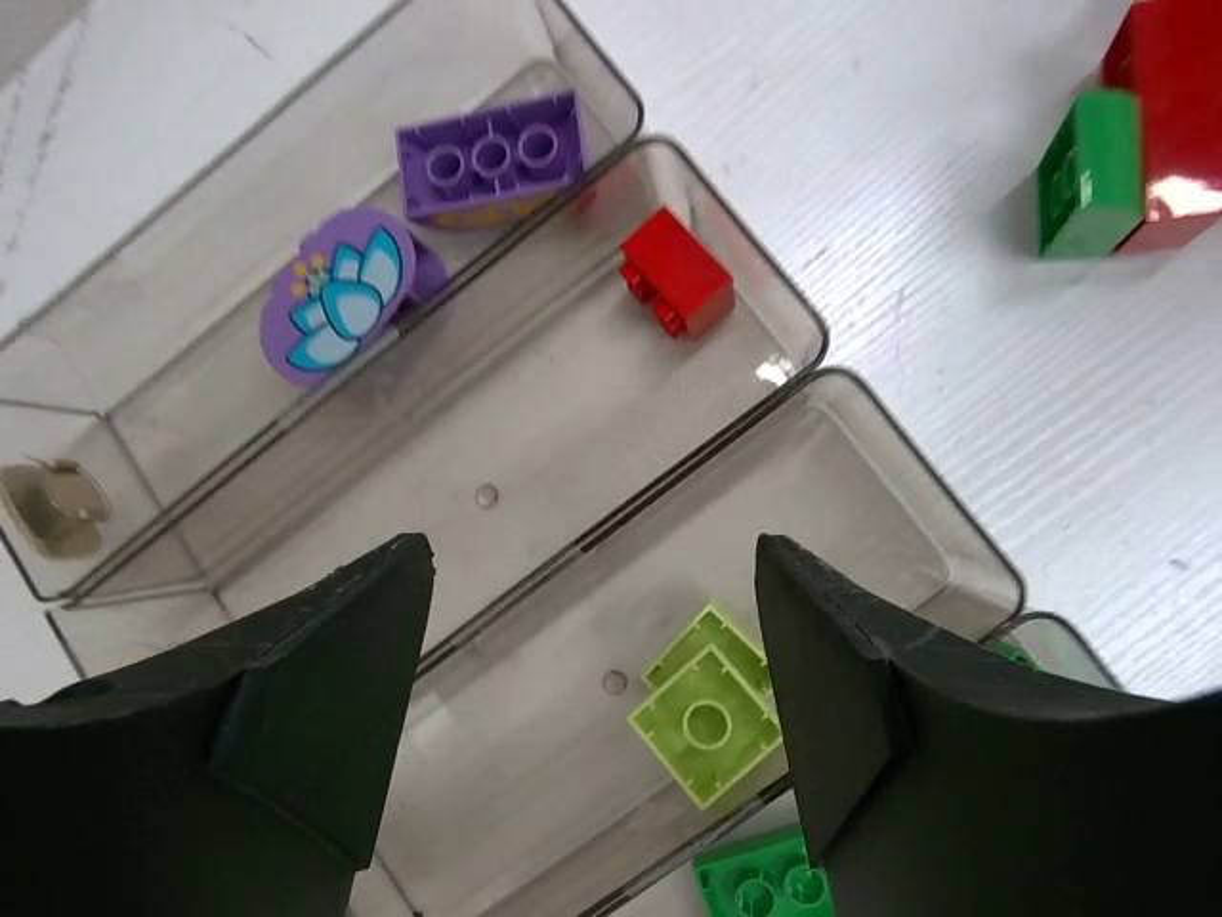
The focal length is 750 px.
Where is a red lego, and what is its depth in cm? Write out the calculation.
Position in the image: (674, 274)
Edge pixels: (648, 305), (706, 249)
Span in pixels = √((706 - 648)² + (305 - 249)²) = 81 px
Real span ≈ 2.5 cm
Depth = focal length · real span / span in pixels = 750 · 2.5 / 81 = 23.1 cm
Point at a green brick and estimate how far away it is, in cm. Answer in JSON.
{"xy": [1127, 134], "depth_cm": 19.9}
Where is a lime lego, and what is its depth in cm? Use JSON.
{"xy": [707, 711], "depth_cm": 20.4}
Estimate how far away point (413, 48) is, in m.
0.276
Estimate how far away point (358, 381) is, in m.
0.265
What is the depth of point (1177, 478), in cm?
23.0
